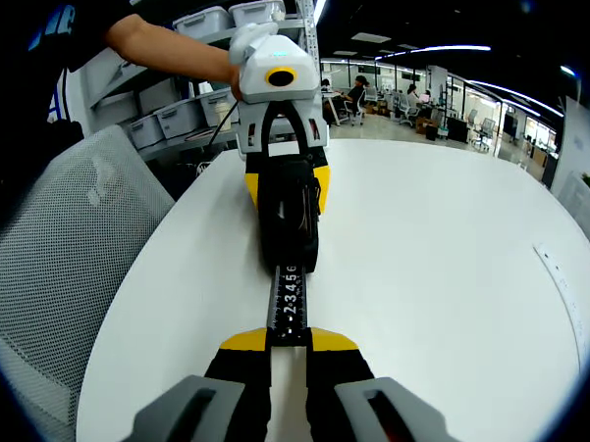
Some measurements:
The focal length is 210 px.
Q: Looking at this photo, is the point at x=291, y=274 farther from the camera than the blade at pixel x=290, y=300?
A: Yep.
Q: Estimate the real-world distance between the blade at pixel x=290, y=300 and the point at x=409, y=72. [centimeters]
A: Estimated: 663.8 cm.
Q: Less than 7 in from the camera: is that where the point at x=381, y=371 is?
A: Yep.
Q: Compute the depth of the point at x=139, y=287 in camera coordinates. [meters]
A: It's 0.169 m away.
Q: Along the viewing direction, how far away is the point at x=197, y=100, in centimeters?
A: 109.4 cm or so.
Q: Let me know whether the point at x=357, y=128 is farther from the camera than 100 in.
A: Yep.
